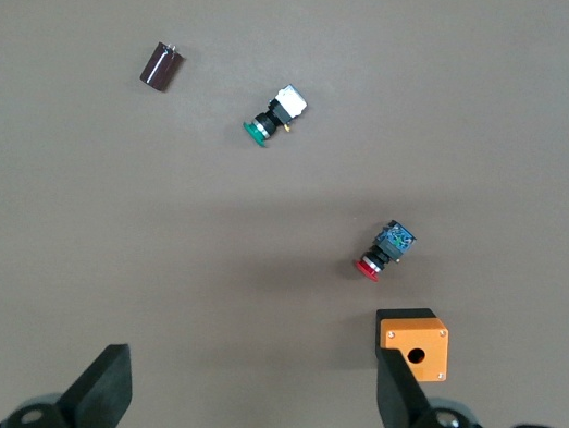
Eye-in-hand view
Point x=443, y=139 has a depth from the camera of 0.53m.
Point x=313, y=72 sits 0.52m from the camera.
From the viewpoint of this photo, point x=189, y=363 is 0.60m away.
Going straight from point x=189, y=363 to point x=40, y=320 covers 0.22m.
